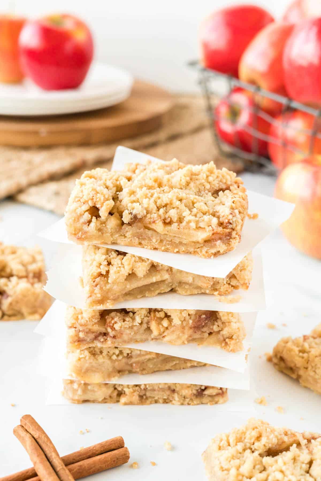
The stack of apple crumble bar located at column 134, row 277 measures 7.5 cm across.
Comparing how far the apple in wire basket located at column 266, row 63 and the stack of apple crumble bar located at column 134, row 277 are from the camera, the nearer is the stack of apple crumble bar.
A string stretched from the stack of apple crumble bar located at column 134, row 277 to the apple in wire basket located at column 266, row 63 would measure 26.9 cm.
